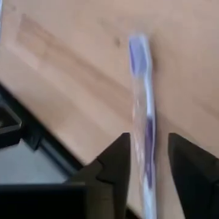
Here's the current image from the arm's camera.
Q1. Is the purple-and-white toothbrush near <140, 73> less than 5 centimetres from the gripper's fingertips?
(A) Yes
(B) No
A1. (B) No

